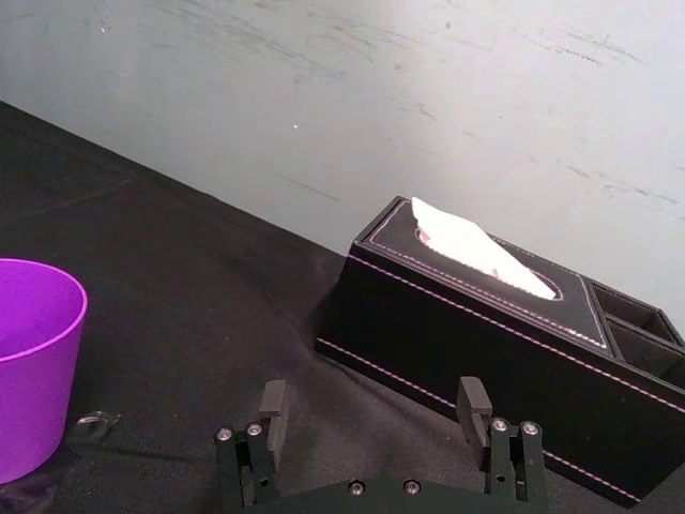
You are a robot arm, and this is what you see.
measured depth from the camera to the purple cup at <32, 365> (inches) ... 5.9
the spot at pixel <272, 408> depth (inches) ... 6.3
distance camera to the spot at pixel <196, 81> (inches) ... 28.1
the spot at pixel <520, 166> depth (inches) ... 23.3
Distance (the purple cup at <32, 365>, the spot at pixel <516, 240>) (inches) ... 24.0
